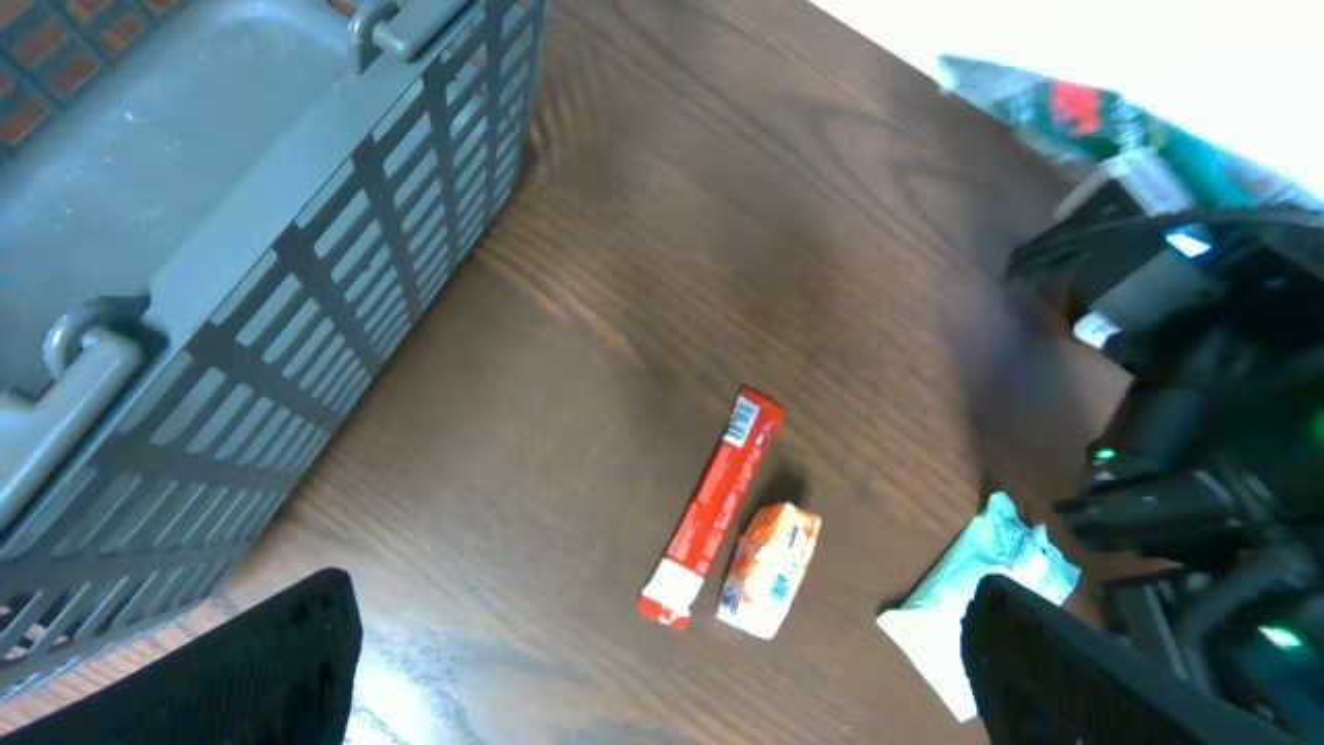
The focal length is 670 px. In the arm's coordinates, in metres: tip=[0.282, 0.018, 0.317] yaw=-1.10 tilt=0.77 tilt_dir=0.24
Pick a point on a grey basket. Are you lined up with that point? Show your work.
Grey basket: at (172, 414)
Going straight down, the gripper lands at: (547, 578)
Error right in the image ≈ -0.124 m
Error up in the image ≈ 0.049 m
Image right, in the arm's axes = (cos(yaw), sin(yaw)) = (cos(-1.10), sin(-1.10)) = (0.454, -0.891)
Image up, in the arm's axes = (-sin(yaw), cos(yaw)) = (0.891, 0.454)
Move = error right × image right + error up × image up = -0.124 × (0.454, -0.891) + 0.049 × (0.891, 0.454) = (-0.013, 0.133) m
New position = tip + move = (0.282, 0.018) + (-0.013, 0.133) = (0.269, 0.151) m
Length of the move = √((-0.013)² + 0.133²) = 0.134 m
Lined up (within 0.02 m)? 0.134 ≥ 0.02, so no
